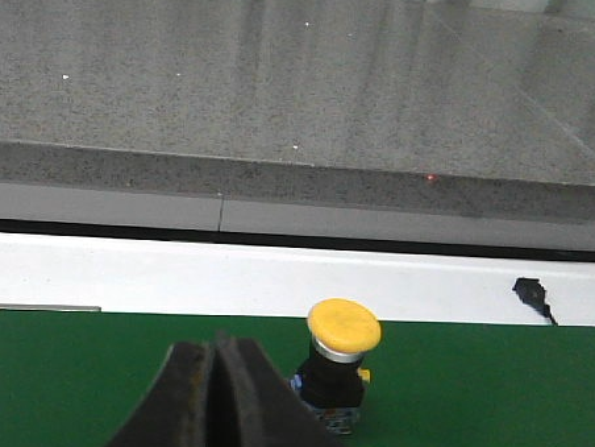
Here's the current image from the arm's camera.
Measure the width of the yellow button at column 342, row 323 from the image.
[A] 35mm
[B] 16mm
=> A
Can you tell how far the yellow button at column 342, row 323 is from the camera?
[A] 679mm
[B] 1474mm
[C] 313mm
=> C
